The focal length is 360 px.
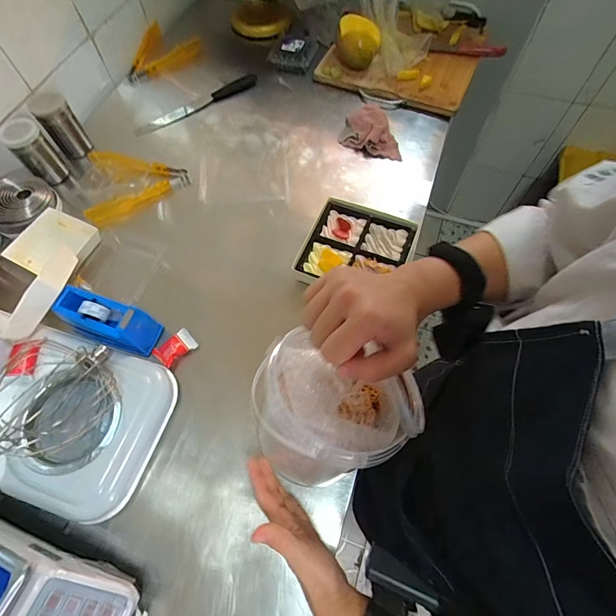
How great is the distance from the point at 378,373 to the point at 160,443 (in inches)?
15.81

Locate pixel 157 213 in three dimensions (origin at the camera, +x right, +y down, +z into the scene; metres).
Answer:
(-0.302, -0.190, 0.726)

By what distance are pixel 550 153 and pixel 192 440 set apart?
1505 mm

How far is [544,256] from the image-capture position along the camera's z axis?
0.34 metres

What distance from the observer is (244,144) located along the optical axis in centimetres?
79.3

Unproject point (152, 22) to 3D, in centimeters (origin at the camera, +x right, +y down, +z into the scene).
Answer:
(-39.1, -71.6, 90.8)

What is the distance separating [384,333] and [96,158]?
0.79 m

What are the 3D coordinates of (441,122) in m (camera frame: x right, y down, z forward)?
(0.302, -0.419, 0.815)

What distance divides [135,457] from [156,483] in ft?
0.15

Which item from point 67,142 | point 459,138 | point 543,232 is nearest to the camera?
point 543,232

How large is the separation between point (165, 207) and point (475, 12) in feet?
3.20

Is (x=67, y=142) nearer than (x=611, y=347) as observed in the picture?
No

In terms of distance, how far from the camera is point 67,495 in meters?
0.46

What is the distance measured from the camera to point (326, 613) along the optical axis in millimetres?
326

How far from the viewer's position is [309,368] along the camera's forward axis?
0.39m

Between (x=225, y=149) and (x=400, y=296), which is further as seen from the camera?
(x=225, y=149)

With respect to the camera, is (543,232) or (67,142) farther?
(67,142)

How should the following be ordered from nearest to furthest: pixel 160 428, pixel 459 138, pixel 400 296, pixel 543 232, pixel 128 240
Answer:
pixel 400 296 < pixel 543 232 < pixel 160 428 < pixel 128 240 < pixel 459 138

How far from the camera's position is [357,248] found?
0.64m

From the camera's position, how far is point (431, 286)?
310 mm

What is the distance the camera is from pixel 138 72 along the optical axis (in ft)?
2.87

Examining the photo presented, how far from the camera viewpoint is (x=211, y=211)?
715 millimetres

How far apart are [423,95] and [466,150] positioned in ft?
2.05
